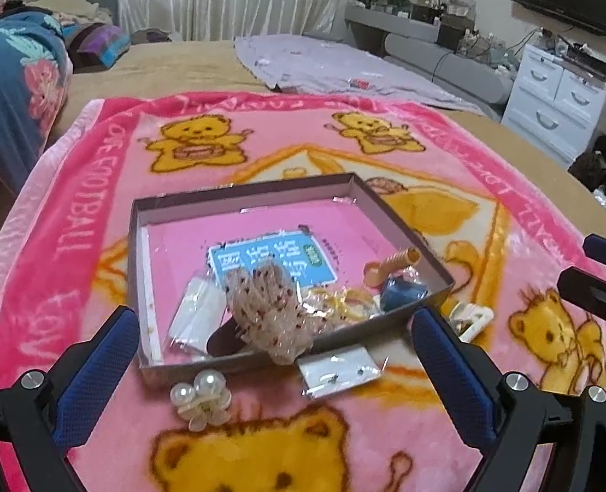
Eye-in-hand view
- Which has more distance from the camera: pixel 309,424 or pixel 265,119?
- Pixel 265,119.
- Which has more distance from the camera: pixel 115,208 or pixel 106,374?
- Pixel 115,208.
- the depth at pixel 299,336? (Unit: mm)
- 229 millimeters.
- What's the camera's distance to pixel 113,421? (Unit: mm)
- 204 millimeters.
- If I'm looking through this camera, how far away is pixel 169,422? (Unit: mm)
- 216 millimeters.
